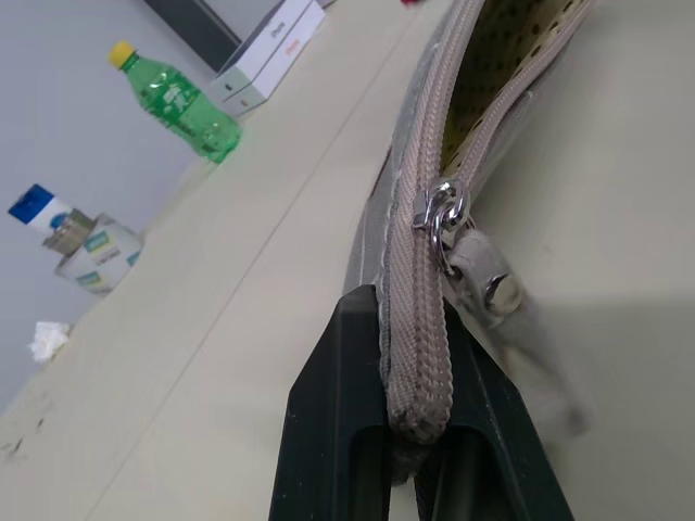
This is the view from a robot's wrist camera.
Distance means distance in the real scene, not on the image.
### What is the distance between the spot at pixel [288, 233] and the spot at pixel [553, 52], measured point to point? Answer in a sentence.
The distance of the spot at pixel [288, 233] from the spot at pixel [553, 52] is about 20.2 cm.

### What is the distance between the spot at pixel [354, 320] and the spot at pixel [314, 64], measured point to point? Answer in a sentence.
The distance of the spot at pixel [354, 320] from the spot at pixel [314, 64] is about 48.5 cm.

### What is the distance between the spot at pixel [258, 123] and the spot at pixel [428, 237], measured point to point? Answer in a sentence.
The distance of the spot at pixel [258, 123] from the spot at pixel [428, 237] is about 48.1 cm.

### distance camera the spot at pixel [288, 233]
Answer in a sentence.
Relative to the camera, the spot at pixel [288, 233] sits at a depth of 29.0 cm.

### What's the distance from my viewpoint to the spot at pixel [314, 64]? Answer in a sentence.
The range from the camera to the spot at pixel [314, 64] is 49.4 cm.

